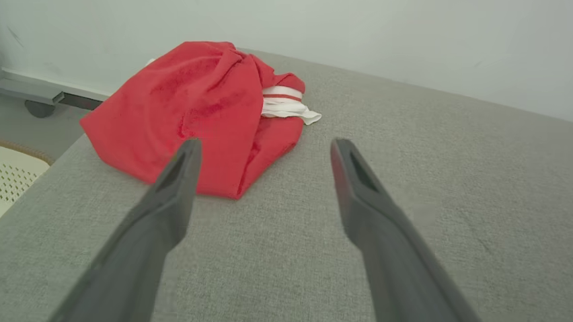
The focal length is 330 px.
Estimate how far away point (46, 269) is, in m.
0.210
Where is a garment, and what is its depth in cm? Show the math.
Position in the image: (198, 109)
Edge pixels: (139, 179), (263, 62)
Span in the image = sqrt((263 - 139)^2 + (179 - 62)^2) = 170 px
Real span: about 15.1 cm
Depth = focal length * real span / span in the image = 330 * 15.1 / 170 = 29.3 cm
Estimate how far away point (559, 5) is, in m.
0.533
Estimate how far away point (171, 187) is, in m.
0.084
